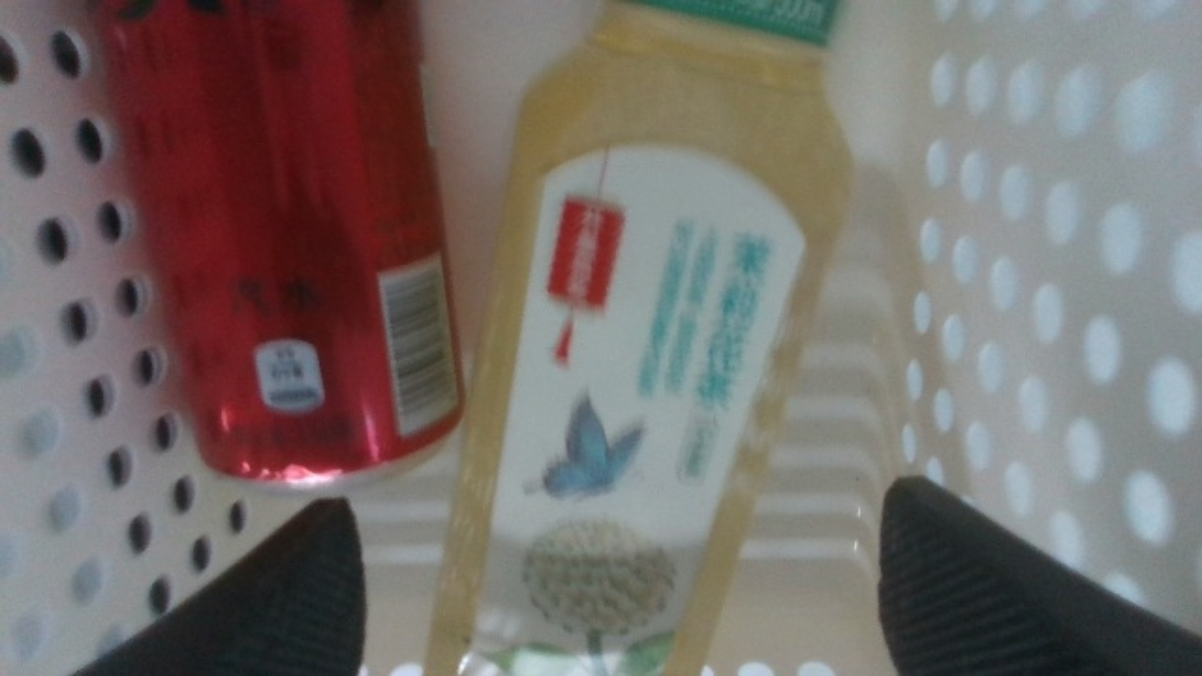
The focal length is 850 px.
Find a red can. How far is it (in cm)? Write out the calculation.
Location: (269, 85)
Opposite edges: (153, 250), (440, 216)
Size in the image = √((440 - 153)² + (250 - 216)²) = 289 px
Physical size ≈ 5.3 cm
Depth = focal length × physical size / size in the image = 850 × 5.3 / 289 = 15.6 cm
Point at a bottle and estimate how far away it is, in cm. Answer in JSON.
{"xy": [682, 169], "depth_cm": 17.5}
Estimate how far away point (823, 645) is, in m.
0.24
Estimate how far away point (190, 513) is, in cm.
19.0
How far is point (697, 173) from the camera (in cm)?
17.6
